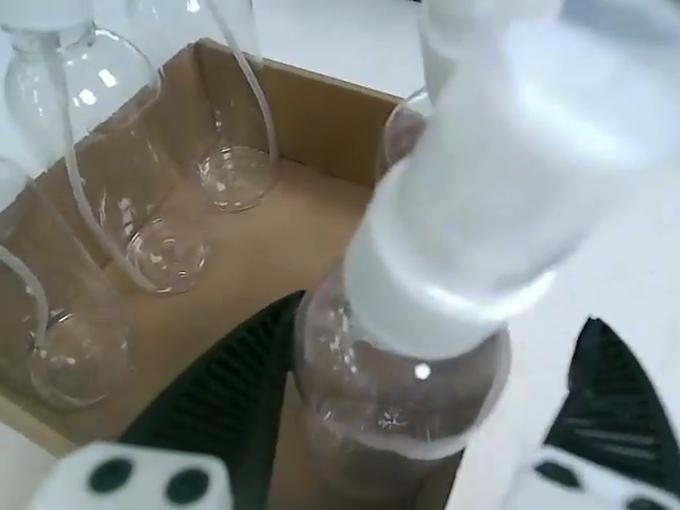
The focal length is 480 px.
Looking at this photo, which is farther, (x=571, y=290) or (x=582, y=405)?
(x=571, y=290)

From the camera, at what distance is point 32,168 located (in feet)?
0.76

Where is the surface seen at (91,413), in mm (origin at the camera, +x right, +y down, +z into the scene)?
(-91, 55, 168)

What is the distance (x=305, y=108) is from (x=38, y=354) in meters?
0.14

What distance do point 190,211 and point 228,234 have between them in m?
0.02

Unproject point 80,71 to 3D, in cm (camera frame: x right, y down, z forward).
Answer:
(-7.3, -5.0, 13.0)

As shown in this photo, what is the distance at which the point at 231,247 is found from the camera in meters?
0.21

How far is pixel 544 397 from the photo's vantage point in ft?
0.55

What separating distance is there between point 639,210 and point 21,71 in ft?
0.77

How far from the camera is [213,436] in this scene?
0.09 meters

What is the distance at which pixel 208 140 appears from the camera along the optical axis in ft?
0.74

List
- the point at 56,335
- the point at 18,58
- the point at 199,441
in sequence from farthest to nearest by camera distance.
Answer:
the point at 56,335
the point at 18,58
the point at 199,441

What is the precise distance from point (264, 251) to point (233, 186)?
0.04 meters

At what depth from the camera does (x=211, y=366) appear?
93mm

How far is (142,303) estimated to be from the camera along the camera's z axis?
0.632 feet

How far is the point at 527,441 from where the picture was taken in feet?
0.53

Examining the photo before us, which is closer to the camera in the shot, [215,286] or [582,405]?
[582,405]
